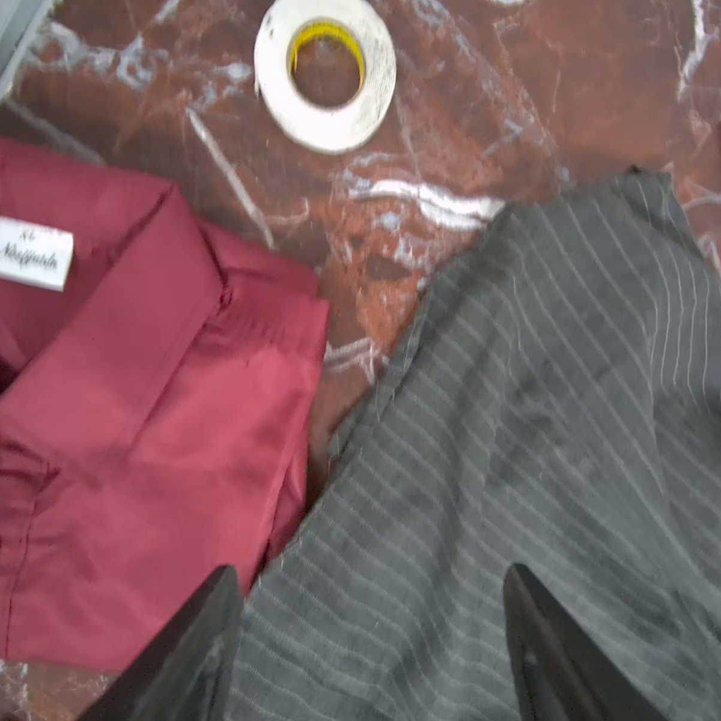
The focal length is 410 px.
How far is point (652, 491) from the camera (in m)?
0.237
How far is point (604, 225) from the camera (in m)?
0.241
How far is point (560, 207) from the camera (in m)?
0.241
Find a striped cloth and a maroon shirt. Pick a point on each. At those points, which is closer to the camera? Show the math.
Striped cloth: at (568, 434), depth ≈ 25.3 cm
Maroon shirt: at (51, 449), depth ≈ 18.6 cm
Comparison: 18.6 < 25.3
Closer to the camera: maroon shirt
